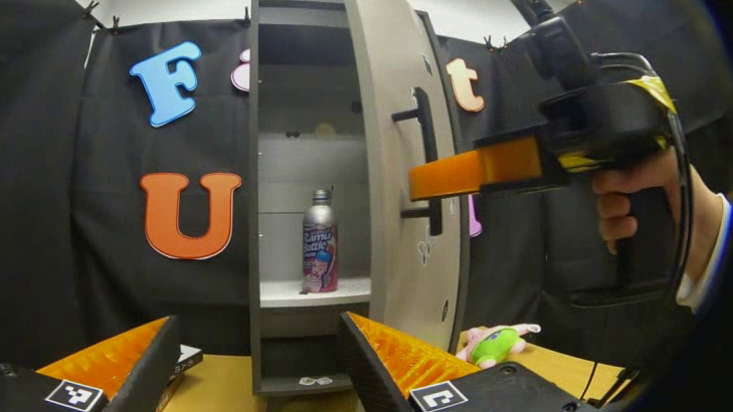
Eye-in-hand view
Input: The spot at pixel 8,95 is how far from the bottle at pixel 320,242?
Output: That's roughly 903 mm.
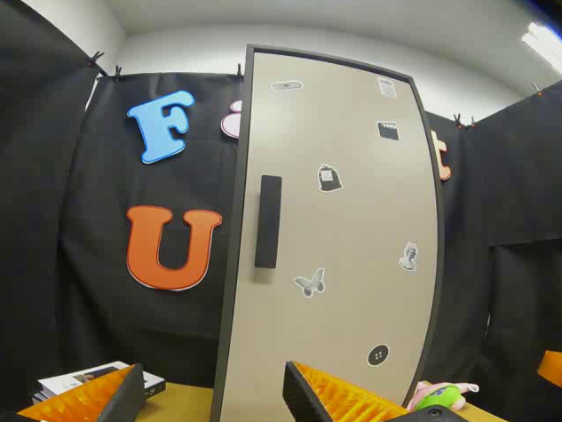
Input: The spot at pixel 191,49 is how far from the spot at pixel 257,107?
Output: That's roughly 1679 mm.
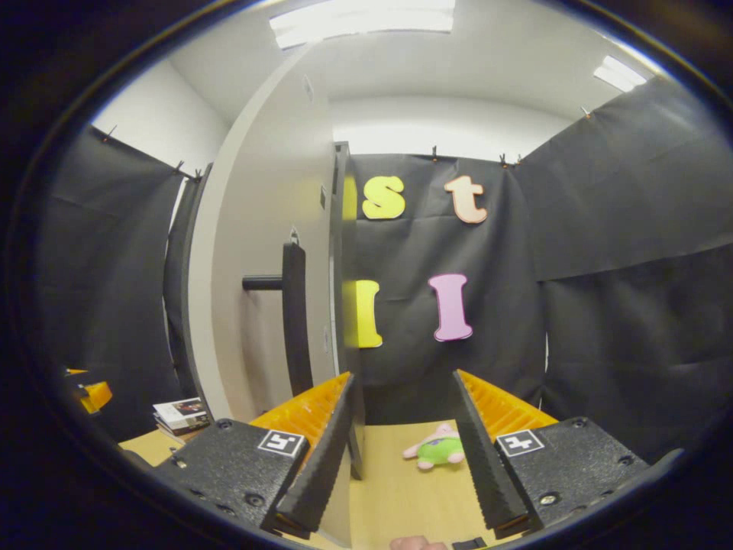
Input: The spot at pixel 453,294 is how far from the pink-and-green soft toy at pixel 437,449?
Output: That's roughly 656 mm.
